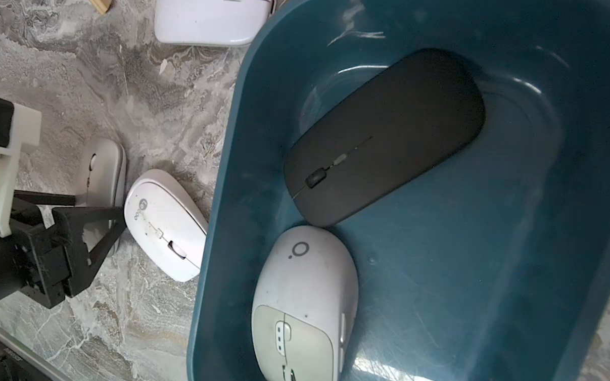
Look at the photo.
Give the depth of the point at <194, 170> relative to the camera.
~28.4 cm

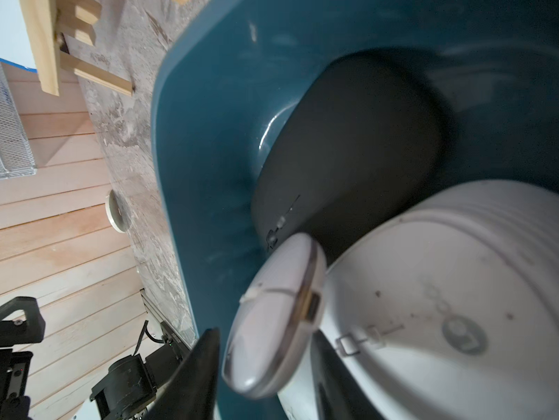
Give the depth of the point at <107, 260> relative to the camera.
~65.9 cm

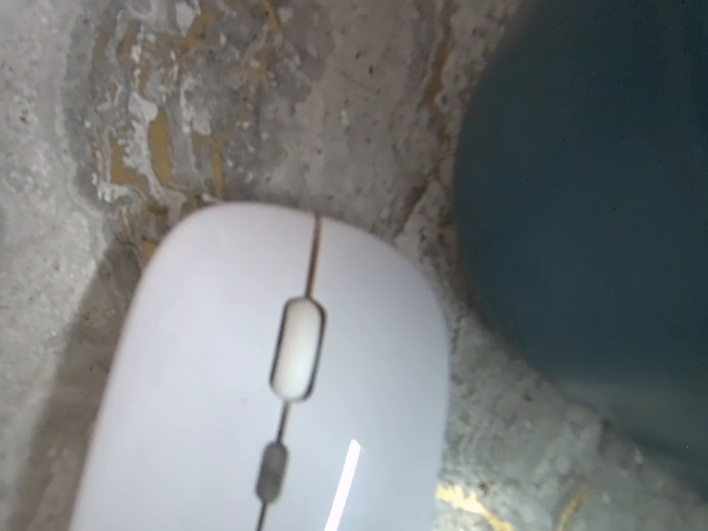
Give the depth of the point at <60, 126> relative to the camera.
~8.9 cm

